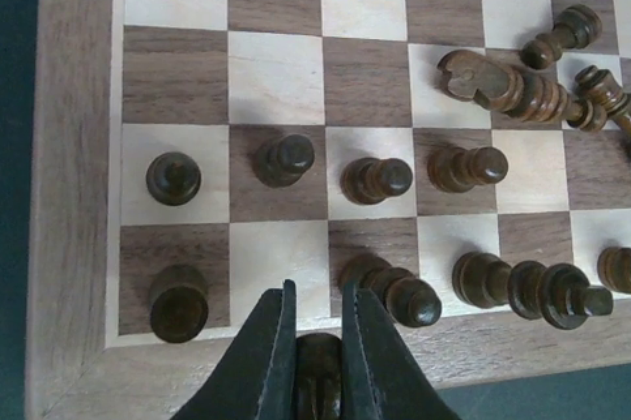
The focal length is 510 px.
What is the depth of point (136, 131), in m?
0.148
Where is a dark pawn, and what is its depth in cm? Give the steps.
Position in the image: (178, 292)
Opposite edges: (149, 303), (207, 303)
Size in pixels = 207 - 149 = 58 px
Physical size ~ 1.3 cm
Distance from the camera = focal length * physical size / size in pixels = 510 * 1.3 / 58 = 11.4 cm
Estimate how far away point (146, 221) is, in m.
0.146
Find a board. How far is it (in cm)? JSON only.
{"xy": [204, 46], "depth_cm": 15.7}
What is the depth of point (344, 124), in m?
0.166
